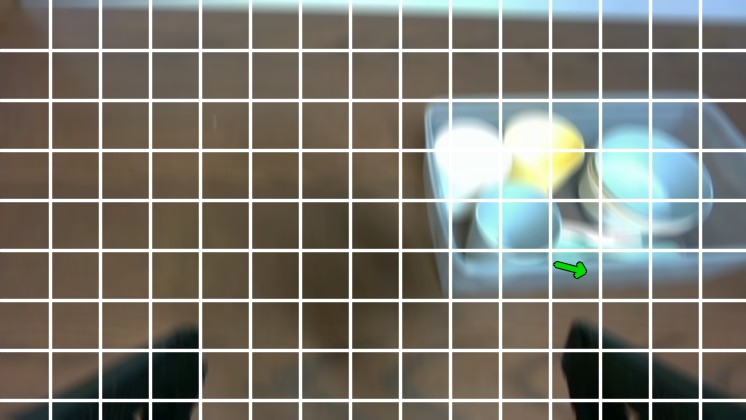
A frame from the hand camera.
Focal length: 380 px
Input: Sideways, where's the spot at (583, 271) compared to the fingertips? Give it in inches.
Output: right 6.9
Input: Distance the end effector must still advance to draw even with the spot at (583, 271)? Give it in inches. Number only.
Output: 7.5
